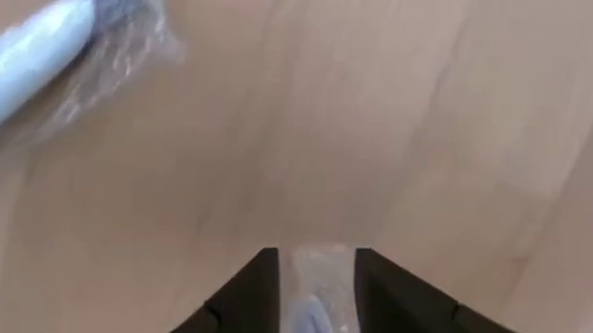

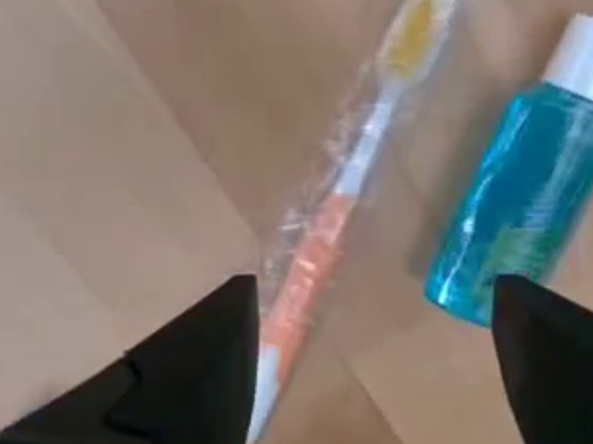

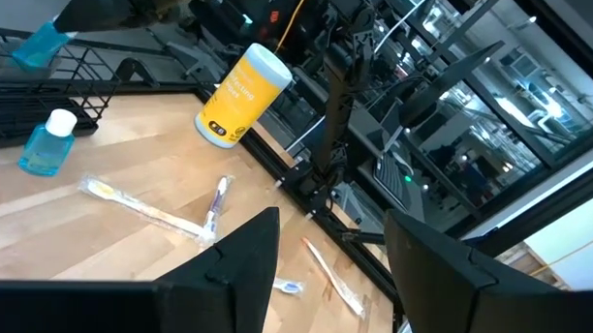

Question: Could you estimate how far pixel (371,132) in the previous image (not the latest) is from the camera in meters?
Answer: 0.174

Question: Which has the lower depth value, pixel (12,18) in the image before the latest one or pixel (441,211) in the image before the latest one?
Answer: pixel (12,18) in the image before the latest one

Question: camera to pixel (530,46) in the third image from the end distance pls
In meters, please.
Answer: 0.118

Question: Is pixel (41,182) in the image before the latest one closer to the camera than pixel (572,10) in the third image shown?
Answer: Yes.

